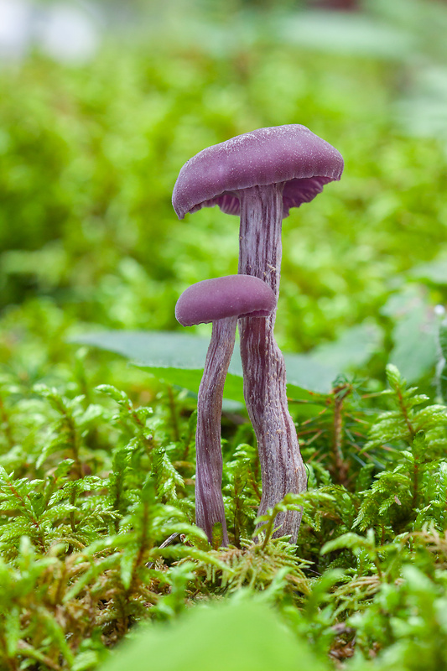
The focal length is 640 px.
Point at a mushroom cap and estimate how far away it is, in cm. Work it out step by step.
Pixel: (257, 169)
Edge pixels: (174, 188), (338, 153)
Apparent span = sqrt((338 - 174)^2 + (188 - 153)^2) = 168 px
Physical span: about 3.0 cm
Depth = focal length * physical span / apparent span = 640 * 3.0 / 168 = 11.4 cm
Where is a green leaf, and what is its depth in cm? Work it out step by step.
Pixel: (192, 356)
Edge pixels: (71, 340), (330, 383)
Apparent span = sqrt((330 - 71)^2 + (383 - 340)^2) = 263 px
Physical span: about 6.7 cm
Depth = focal length * physical span / apparent span = 640 * 6.7 / 263 = 16.3 cm
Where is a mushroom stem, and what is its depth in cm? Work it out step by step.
Pixel: (267, 360)
Edge pixels: (255, 186), (283, 533)
Apparent span = sqrt((283 - 255)^2 + (533 - 186)^2) = 348 px
Physical span: about 6.7 cm
Depth = focal length * physical span / apparent span = 640 * 6.7 / 348 = 12.3 cm
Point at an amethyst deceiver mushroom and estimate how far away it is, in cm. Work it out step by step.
Pixel: (263, 208)
Edge pixels: (257, 131), (277, 533)
Apparent span = sqrt((277 - 257)^2 + (533 - 131)^2) = 402 px
Physical span: about 7.6 cm
Depth = focal length * physical span / apparent span = 640 * 7.6 / 402 = 12.1 cm
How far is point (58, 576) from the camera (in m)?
0.104
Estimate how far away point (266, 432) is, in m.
0.121
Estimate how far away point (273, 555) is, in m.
0.113
